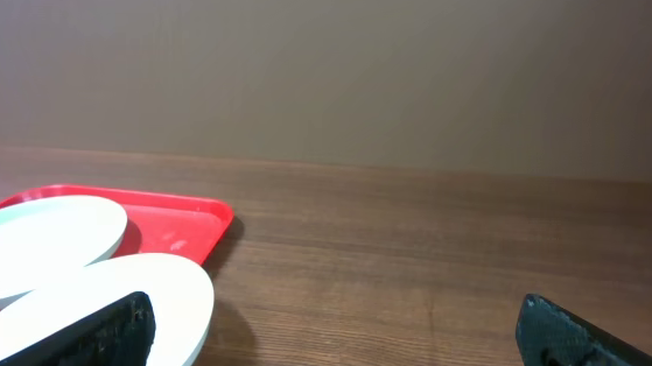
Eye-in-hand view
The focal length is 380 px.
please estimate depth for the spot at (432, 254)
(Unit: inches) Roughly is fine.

Around 16 in.

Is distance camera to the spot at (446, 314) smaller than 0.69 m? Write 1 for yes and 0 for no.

1

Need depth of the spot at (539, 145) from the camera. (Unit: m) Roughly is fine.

Estimated at 0.57 m.

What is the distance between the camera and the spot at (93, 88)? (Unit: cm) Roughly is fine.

I'd estimate 63 cm.

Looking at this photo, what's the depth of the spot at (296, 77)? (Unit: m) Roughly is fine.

About 0.58 m.

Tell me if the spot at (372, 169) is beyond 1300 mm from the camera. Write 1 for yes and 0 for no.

0

